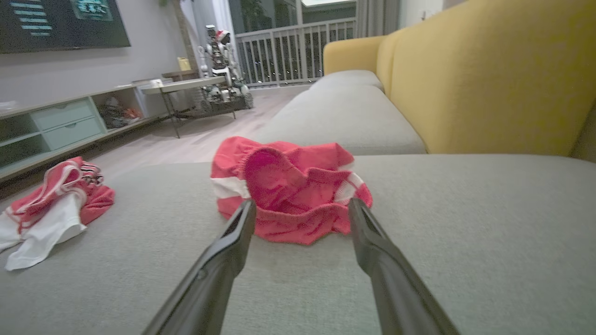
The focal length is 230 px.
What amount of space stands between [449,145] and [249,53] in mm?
4216

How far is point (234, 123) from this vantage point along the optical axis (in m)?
2.511

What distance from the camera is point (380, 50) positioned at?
2.270 meters

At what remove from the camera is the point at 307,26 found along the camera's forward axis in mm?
3553

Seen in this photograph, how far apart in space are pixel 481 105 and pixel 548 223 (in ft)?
1.214

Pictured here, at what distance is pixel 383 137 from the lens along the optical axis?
2.168ft

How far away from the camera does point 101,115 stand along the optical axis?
218.0cm

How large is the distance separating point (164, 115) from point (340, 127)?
2672 millimetres

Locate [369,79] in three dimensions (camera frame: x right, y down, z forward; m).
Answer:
(0.577, -0.869, 1.852)

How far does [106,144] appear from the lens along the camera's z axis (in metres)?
2.315

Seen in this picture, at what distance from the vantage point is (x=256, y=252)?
0.867ft

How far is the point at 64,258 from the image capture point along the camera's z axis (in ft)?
0.978

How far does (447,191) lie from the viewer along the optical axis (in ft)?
1.060

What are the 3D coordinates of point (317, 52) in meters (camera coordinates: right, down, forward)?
(0.308, -2.177, 3.703)

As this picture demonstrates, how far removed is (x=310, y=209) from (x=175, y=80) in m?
3.282

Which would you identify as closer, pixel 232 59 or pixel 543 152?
pixel 543 152

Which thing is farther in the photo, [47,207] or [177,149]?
[177,149]

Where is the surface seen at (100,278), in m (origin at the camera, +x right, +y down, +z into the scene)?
(-0.235, 0.109, 0.264)

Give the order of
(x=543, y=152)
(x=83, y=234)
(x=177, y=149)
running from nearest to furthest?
1. (x=83, y=234)
2. (x=543, y=152)
3. (x=177, y=149)

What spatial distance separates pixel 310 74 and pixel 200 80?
2.181 metres

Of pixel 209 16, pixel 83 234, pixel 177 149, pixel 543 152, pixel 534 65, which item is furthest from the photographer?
pixel 209 16

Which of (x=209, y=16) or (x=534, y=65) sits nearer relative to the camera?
(x=534, y=65)

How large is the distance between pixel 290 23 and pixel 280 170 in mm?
4261
